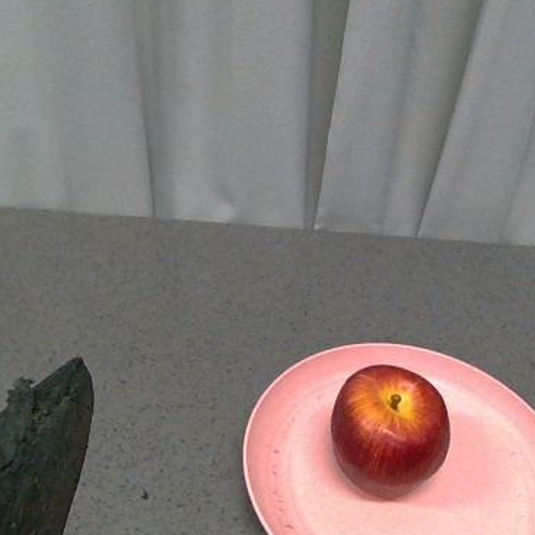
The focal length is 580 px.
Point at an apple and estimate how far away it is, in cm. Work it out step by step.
Pixel: (389, 423)
Edge pixels: (390, 366), (390, 497)
Size in the image = 497 - 366 = 131 px
Actual size: about 8.4 cm
Distance from the camera = focal length * actual size / size in the image = 580 * 8.4 / 131 = 37.2 cm
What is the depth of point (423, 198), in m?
0.699
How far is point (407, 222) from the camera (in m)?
0.718
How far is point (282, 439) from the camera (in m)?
0.423
